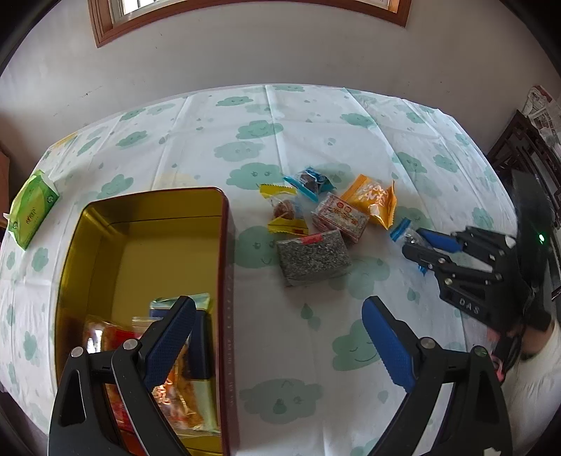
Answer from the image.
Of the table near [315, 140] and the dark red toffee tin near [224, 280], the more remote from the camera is the table.
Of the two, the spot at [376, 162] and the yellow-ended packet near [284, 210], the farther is the spot at [376, 162].
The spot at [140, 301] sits 174 mm from the camera.
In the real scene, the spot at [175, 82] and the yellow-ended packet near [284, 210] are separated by 1091 mm, point to point.
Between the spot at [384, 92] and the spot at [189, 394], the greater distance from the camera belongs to the spot at [384, 92].
